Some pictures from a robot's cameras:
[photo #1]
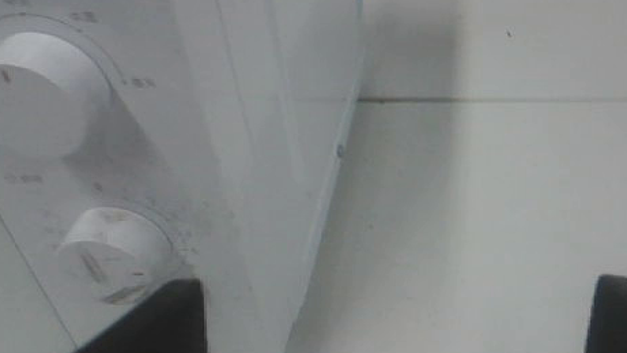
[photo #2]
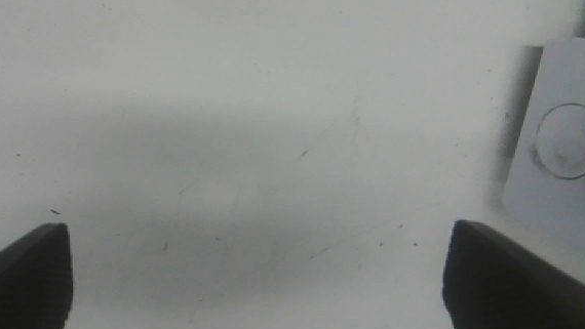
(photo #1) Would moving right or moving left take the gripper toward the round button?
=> left
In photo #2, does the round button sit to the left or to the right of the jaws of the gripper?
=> right
